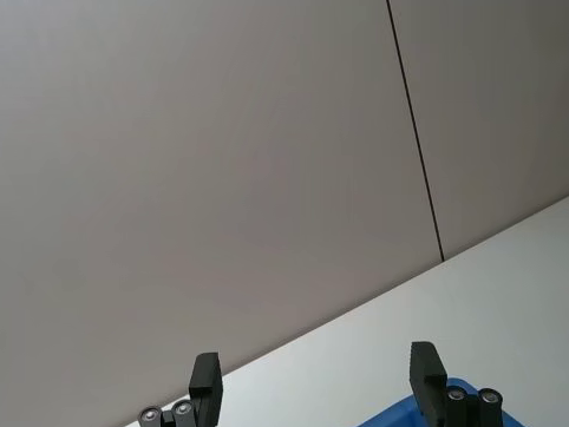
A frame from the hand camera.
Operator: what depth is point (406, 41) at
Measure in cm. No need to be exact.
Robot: Approximately 59 centimetres.
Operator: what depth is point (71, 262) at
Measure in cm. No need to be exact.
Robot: Approximately 49 centimetres.
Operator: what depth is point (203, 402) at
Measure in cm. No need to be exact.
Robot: Approximately 17 centimetres.
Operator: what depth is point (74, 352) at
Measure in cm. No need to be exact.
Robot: Approximately 51 centimetres.
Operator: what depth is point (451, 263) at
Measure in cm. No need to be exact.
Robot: Approximately 67 centimetres.
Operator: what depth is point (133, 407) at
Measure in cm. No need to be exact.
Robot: Approximately 54 centimetres.
